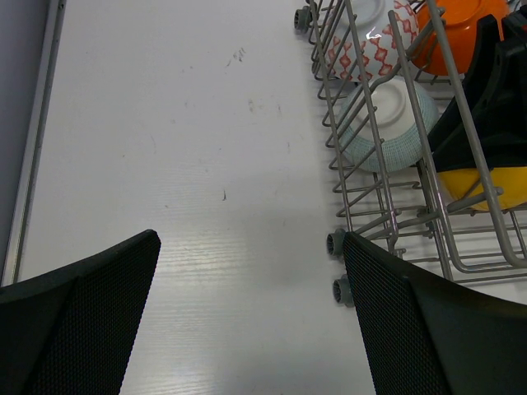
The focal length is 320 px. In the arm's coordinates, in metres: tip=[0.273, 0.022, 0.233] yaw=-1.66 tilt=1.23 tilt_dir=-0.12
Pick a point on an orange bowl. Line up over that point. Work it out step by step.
Orange bowl: pixel (461, 34)
Going straight down, the gripper lands at: (235, 284)
Gap right in the image ~ 0.243 m
Gap up in the image ~ 0.275 m
Image right, in the arm's axes = (cos(yaw), sin(yaw)) = (cos(-1.66), sin(-1.66)) = (-0.089, -0.996)
Image up, in the arm's axes = (-sin(yaw), cos(yaw)) = (0.996, -0.089)
Move = gap right * image right + gap up * image up = 0.243 * (-0.089, -0.996) + 0.275 * (0.996, -0.089) = (0.252, -0.267) m
New position = tip + move = (0.273, 0.022) + (0.252, -0.267) = (0.525, -0.245) m
Length of the move = sqrt(0.252**2 + (-0.267)**2) = 0.367 m
Already lined up (within 0.02 m)? 0.367 >= 0.02, so no
